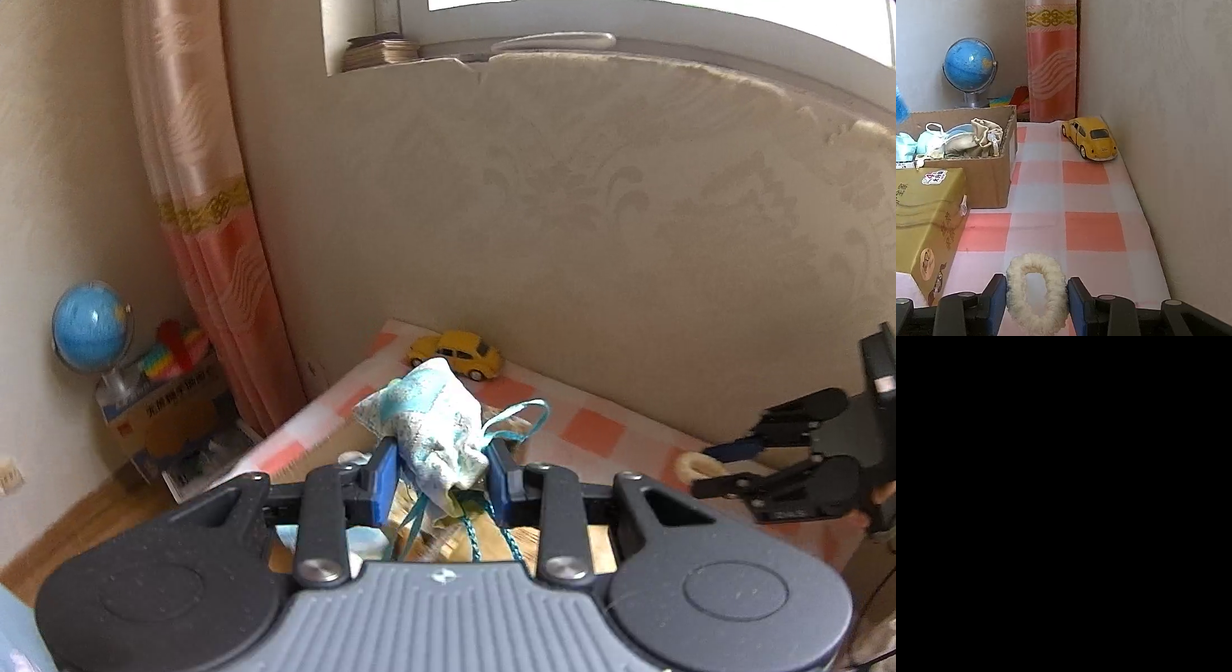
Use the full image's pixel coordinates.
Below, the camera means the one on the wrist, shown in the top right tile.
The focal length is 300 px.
<question>How wide should I open the fingers to get around the yellow toy car seen at (1092, 137)?
(A) 4.9 cm
(B) 2.3 cm</question>
<answer>A</answer>
<question>Tell me how far into the scene the yellow toy car seen at (1092, 137) sits, measured from the camera.
(A) 20.4 cm
(B) 38.6 cm
(C) 137.8 cm
(D) 72.9 cm</question>
<answer>B</answer>
<question>Compare the depth of the checked tablecloth seen at (1088, 223) and the gold tissue pack seen at (899, 219); which is closer to the camera?
(A) the gold tissue pack
(B) the checked tablecloth</question>
<answer>A</answer>
<question>How much distance separates the camera from the globe seen at (970, 66)?
(A) 98.0 cm
(B) 50.8 cm</question>
<answer>A</answer>
<question>Please estimate how far the cardboard box seen at (927, 167) lies from the yellow toy car seen at (1092, 137).
(A) 8.9 cm
(B) 13.9 cm
(C) 21.6 cm</question>
<answer>C</answer>
